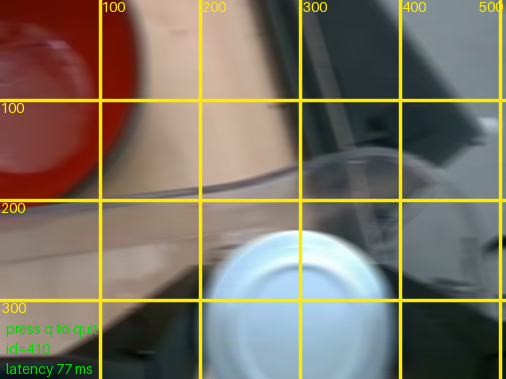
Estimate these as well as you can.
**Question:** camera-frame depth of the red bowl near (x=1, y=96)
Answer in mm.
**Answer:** around 157 millimeters

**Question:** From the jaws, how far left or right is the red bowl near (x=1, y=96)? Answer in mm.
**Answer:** left 115 millimeters

